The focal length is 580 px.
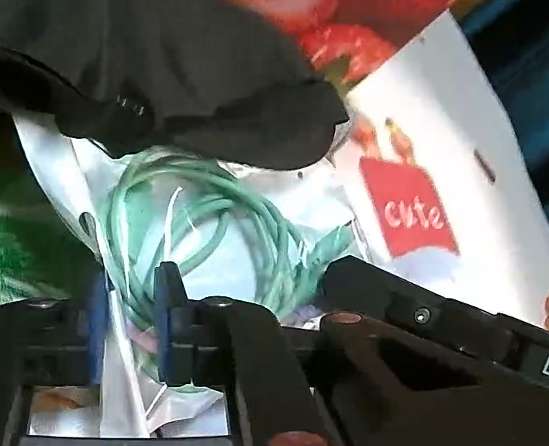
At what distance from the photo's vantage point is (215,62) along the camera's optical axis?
23.0cm

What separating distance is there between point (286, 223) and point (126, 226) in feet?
0.203

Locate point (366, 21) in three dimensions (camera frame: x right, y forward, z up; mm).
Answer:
(51, 291, 102)

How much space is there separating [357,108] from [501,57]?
50.2 centimetres

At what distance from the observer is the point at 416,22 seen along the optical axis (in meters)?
0.299

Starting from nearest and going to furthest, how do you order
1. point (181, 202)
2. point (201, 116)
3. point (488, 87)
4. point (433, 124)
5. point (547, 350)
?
point (547, 350)
point (181, 202)
point (201, 116)
point (433, 124)
point (488, 87)

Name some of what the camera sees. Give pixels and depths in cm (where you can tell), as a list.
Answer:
- black sleep mask [53,34]: 17.3 cm
- coiled green cable [200,212]

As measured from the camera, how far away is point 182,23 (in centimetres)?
22.0

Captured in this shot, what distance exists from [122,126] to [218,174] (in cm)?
3.9

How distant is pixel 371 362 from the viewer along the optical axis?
89 mm

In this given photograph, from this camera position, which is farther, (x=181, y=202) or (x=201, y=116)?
(x=201, y=116)

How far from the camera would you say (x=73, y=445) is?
2.46 inches

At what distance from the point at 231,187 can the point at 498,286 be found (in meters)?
0.308

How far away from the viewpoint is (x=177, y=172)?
203mm

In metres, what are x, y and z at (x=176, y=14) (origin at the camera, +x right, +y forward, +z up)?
(-0.037, 0.217, 0.082)

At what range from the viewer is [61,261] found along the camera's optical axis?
0.197 m

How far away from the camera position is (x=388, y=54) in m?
0.319

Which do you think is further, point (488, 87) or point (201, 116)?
point (488, 87)
